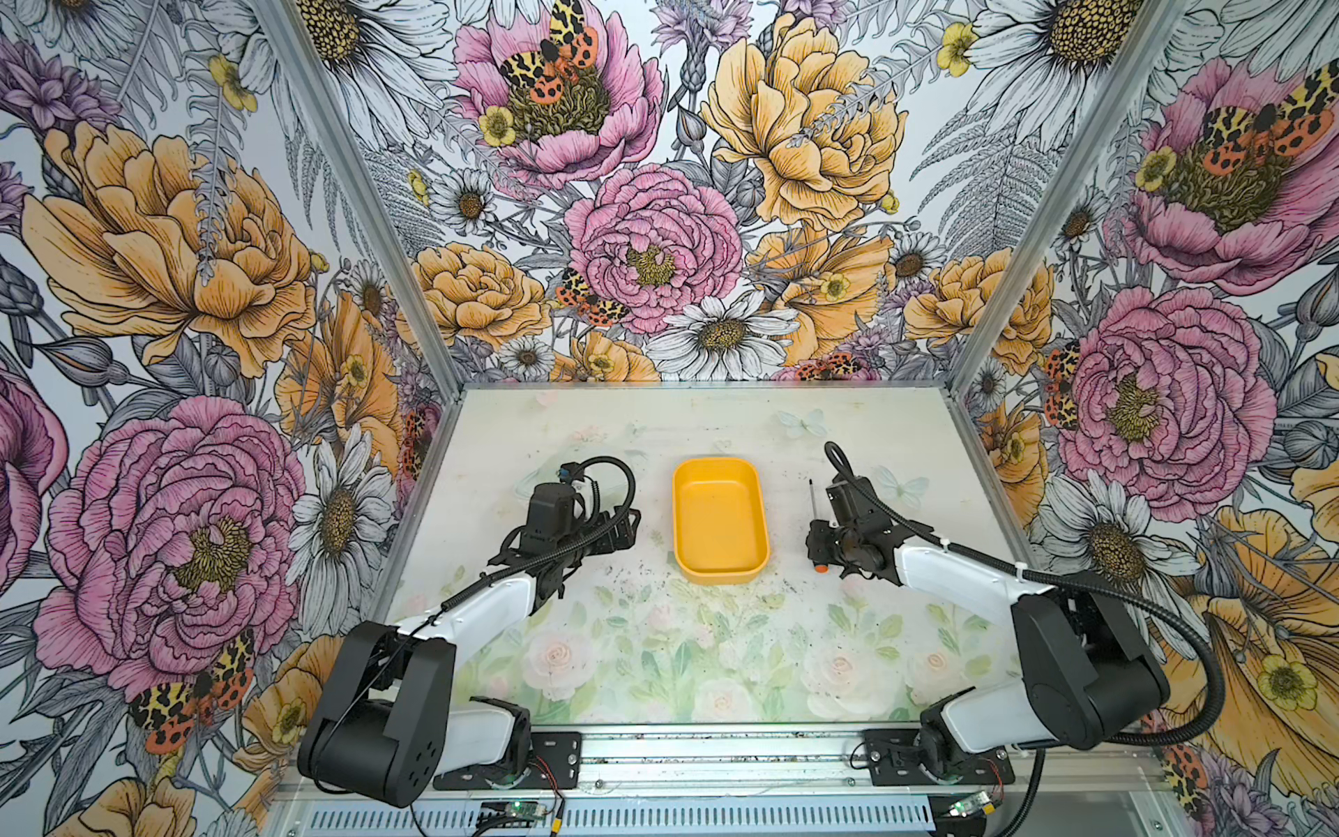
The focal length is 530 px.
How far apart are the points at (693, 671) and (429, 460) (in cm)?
73.6
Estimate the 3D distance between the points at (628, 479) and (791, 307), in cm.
59.4
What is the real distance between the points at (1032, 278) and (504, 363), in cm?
111.8
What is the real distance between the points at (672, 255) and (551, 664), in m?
0.761
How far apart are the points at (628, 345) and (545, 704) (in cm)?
72.9
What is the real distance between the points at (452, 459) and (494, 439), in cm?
9.3
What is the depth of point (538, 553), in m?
0.707
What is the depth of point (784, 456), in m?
1.124
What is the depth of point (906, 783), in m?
0.734
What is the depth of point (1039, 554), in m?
1.007
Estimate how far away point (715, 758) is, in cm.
77.0
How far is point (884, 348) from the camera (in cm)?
120.5
